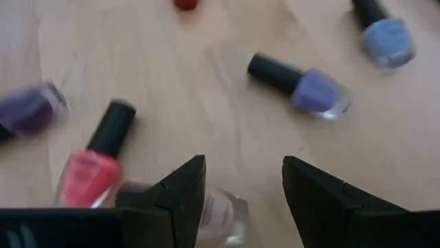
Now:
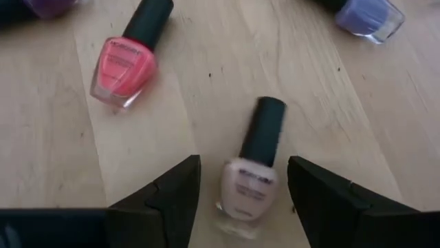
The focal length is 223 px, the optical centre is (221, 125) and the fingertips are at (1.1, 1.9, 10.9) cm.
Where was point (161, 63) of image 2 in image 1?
[125, 165]
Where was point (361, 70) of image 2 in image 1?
[322, 144]
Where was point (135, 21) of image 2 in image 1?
[99, 133]
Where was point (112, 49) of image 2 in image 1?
[74, 164]
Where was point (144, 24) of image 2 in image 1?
[106, 136]
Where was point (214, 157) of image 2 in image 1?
out of view
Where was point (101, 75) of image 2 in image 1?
[63, 190]
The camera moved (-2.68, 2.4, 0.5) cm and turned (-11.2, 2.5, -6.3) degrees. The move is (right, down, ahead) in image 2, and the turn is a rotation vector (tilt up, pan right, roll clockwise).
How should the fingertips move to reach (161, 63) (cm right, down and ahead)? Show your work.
Match in image 1: (125, 165)
Lens distortion: small
Without the rotation = (125, 165) rotated by (11.2, -2.5, 6.3) degrees = (113, 110)
Parallax in x = 113 - 161 = -48 px
Pixels from centre = 113 - 221 = -108 px
Depth = (focal length × move right - pixels from centre × move ahead) / parallax = (223 × (-2.68) - (-108) × 0.5) / (-48) = (-597.64 - (-54)) / (-48) = -543.64 / (-48) = 11.3 cm
Right of the camera = (x - centre x) × depth / focal length = (161 - 221) × 11.3 / 223 = -3.0 cm
Down from the camera = (y - centre y) × depth / focal length = (63 - 125) × 11.3 / 223 = -3.1 cm
Offset = (right, down, depth) - fingertips = (-3.0, -3.1, 11.3) - (1.1, 1.9, 10.9) = (-4.1, -5.0, 0.4) cm
Between the fingers? no
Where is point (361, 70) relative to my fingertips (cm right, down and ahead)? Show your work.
Match in image 1: (322, 144)
Lens distortion: small
Without the rotation = (322, 144) rotated by (11.2, -2.5, 6.3) degrees = (310, 111)
Parallax in x = 310 - 361 = -51 px
Pixels from centre = 310 - 221 = 89 px
Depth = (focal length × move right - pixels from centre × move ahead) / parallax = (223 × (-2.68) - 89 × 0.5) / (-51) = (-597.64 - 44.5) / (-51) = -642.14 / (-51) = 12.6 cm
Right of the camera = (x - centre x) × depth / focal length = (361 - 221) × 12.6 / 223 = 7.9 cm
Down from the camera = (y - centre y) × depth / focal length = (70 - 125) × 12.6 / 223 = -3.1 cm
Offset = (right, down, depth) - fingertips = (7.9, -3.1, 12.6) - (1.1, 1.9, 10.9) = (6.8, -5.0, 1.7) cm
Between the fingers? no
